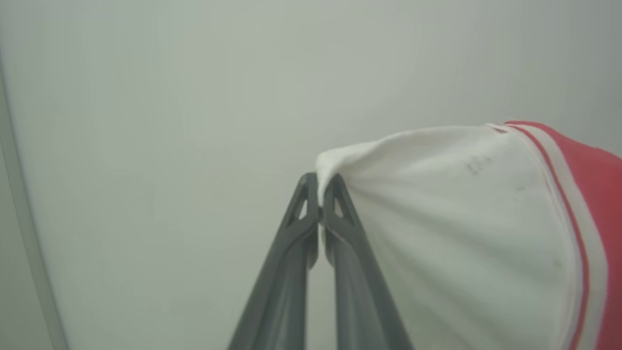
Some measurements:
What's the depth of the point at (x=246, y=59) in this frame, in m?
0.630 meters
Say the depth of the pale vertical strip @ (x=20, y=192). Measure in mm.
606 millimeters
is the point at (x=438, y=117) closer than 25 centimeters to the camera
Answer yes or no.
No
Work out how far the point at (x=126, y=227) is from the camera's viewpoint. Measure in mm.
627 millimeters
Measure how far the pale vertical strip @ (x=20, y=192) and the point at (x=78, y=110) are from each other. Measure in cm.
20.3 centimeters
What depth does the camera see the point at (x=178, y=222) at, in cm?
62.6 centimeters
